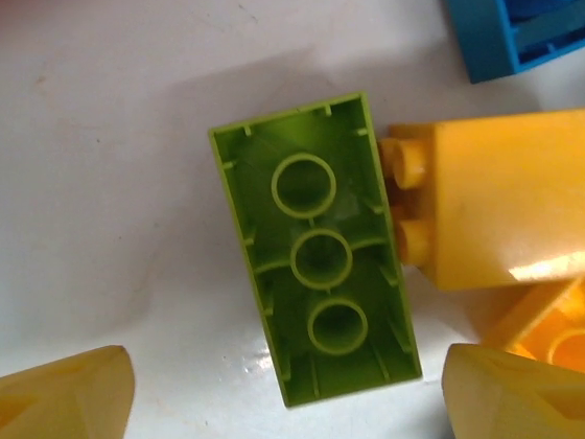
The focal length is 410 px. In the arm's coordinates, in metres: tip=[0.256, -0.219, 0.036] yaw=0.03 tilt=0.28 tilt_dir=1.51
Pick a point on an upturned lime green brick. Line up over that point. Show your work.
Upturned lime green brick: pixel (311, 261)
Where the gripper would land: (287, 366)
Error right in the image: about 0.006 m
Error up in the image: about 0.024 m
Image right, in the arm's axes = (cos(yaw), sin(yaw)) = (cos(0.03), sin(0.03)) = (1.000, 0.030)
Image up, in the arm's axes = (-sin(yaw), cos(yaw)) = (-0.030, 1.000)
Move = error right * image right + error up * image up = 0.006 * (1.000, 0.030) + 0.024 * (-0.030, 1.000) = (0.005, 0.024) m
Target = tip + move = (0.256, -0.219) + (0.005, 0.024) = (0.261, -0.195) m
Distance to move = sqrt(0.005^2 + 0.024^2) = 0.025 m
Lined up to begin with (within 0.02 m)? 0.025 >= 0.02, so no
